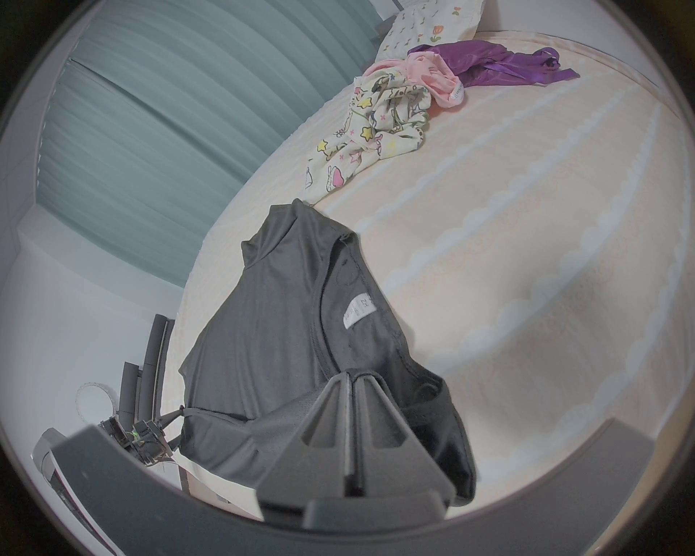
Looking at this photo, what's the depth of the surface at [253, 249]? Measure in m. Digits only.
0.357

Which is farther out, the surface at [255, 236] or the surface at [264, 289]?
surface at [255, 236]

The surface at [392, 329] from the surface at [329, 353], distance? Measure in m. Digits only.
0.061

Compute the depth of the surface at [446, 330] in camera coordinates. Measure in m. Digits only.
0.118

